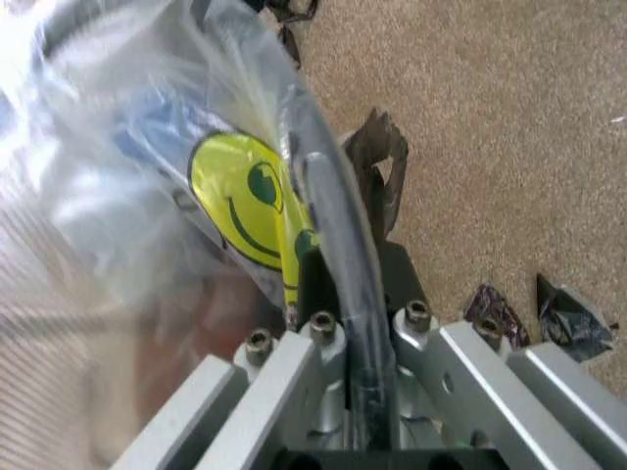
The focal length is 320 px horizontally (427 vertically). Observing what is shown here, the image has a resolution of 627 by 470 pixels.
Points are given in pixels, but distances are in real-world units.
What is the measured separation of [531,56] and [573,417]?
1.031 ft

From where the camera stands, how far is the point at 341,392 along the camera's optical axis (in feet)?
0.298

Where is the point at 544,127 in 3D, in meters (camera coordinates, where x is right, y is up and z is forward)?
(0.211, 0.075, 0.284)

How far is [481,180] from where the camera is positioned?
303 millimetres

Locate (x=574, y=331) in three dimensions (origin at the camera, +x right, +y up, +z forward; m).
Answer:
(0.223, -0.059, 0.266)

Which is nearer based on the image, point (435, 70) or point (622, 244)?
point (622, 244)

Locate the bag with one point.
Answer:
[148, 158]

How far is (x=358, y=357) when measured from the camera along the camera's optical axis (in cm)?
9.1

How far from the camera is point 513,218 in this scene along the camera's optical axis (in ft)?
0.952

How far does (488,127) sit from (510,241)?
84 millimetres

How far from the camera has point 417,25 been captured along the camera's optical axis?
1.101 feet

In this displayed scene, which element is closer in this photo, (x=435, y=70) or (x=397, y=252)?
(x=397, y=252)

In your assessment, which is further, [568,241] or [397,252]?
[568,241]

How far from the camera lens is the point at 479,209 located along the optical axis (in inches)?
11.91

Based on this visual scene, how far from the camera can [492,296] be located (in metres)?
0.293

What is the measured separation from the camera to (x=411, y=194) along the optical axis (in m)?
0.330

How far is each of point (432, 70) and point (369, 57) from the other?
70 millimetres

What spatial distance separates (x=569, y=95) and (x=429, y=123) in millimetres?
117
